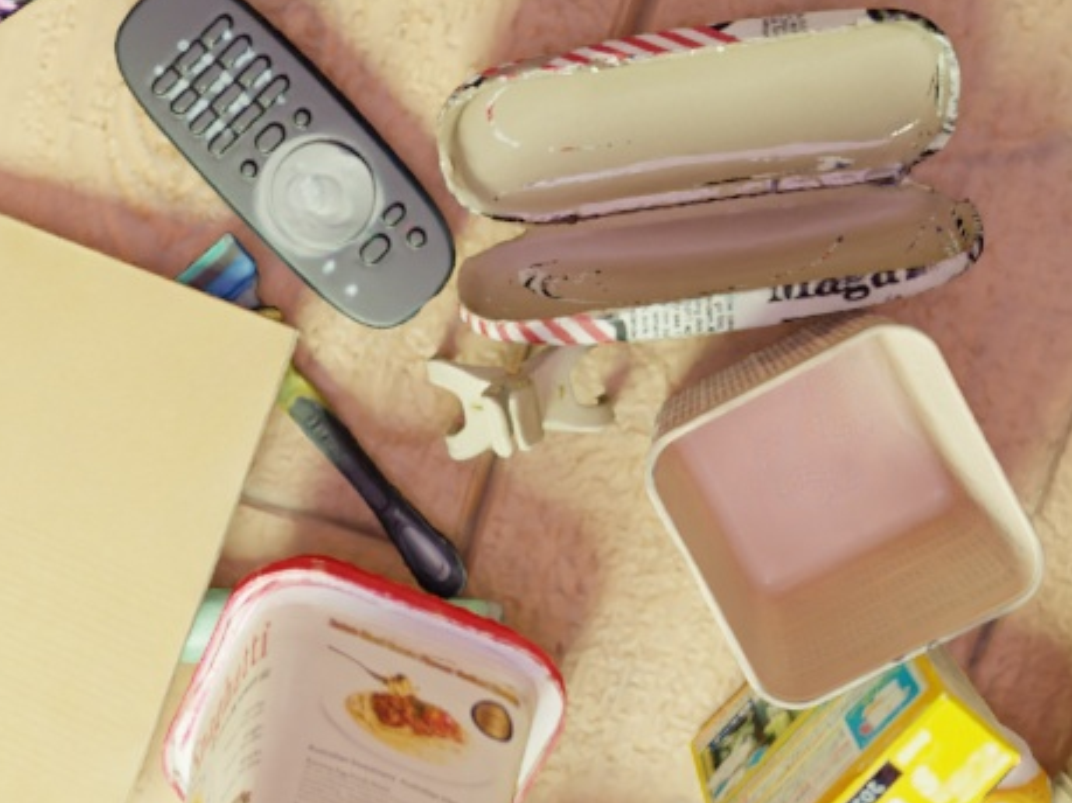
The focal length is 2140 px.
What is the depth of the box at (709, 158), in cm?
65.9
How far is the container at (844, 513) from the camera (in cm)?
65.5
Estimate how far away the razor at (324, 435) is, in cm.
71.7
